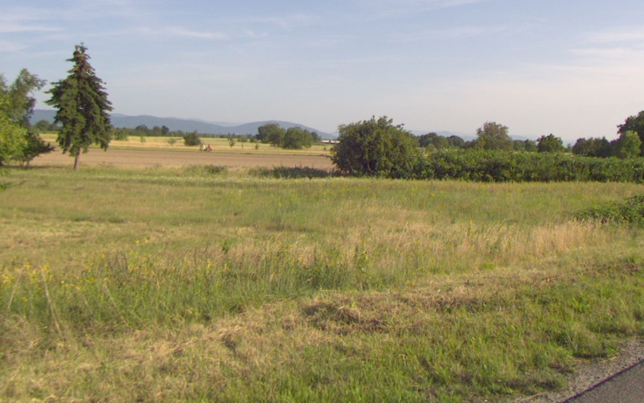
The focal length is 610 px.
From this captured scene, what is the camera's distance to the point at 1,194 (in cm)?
2446

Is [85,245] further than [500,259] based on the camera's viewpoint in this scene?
Yes

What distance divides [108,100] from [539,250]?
42031mm

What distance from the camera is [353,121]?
43501 millimetres

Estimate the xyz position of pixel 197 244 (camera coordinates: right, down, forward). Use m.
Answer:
(-2.83, 0.92, 13.87)

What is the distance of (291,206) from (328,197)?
3.34 m

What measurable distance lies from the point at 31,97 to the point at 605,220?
1736 inches

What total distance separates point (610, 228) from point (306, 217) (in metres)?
8.14

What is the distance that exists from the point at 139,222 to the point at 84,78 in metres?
33.4

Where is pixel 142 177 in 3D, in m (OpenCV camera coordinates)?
(-10.53, -1.33, 35.47)

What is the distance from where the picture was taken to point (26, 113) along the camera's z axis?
47267 millimetres

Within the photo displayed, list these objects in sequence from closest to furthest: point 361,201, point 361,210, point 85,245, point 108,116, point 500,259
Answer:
point 500,259
point 85,245
point 361,210
point 361,201
point 108,116

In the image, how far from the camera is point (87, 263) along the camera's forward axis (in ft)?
39.2

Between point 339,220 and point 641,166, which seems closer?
point 339,220

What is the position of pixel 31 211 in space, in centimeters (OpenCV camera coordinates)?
(-971, 29, 2026)

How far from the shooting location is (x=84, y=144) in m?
45.8

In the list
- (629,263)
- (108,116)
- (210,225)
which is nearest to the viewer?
(629,263)

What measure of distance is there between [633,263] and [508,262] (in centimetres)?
269

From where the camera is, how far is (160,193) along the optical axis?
2694 centimetres

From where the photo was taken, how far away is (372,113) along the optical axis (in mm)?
40789

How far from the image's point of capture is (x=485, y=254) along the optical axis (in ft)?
36.7

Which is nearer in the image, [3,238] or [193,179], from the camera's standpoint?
[3,238]

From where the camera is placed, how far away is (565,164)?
37487mm
